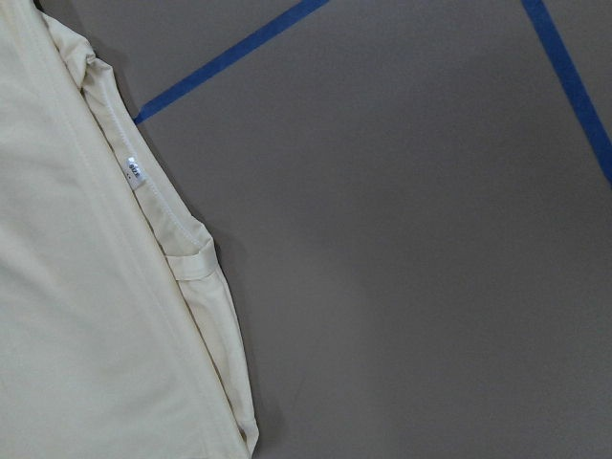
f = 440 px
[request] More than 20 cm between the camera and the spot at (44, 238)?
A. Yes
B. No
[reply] A
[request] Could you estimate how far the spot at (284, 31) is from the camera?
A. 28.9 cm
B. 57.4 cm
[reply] A
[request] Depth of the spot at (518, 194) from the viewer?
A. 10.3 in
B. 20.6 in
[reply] A
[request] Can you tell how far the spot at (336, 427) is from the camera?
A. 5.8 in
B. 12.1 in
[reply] B
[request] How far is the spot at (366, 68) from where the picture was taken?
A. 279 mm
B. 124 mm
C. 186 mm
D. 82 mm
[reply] A
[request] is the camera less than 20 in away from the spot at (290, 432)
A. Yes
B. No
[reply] A
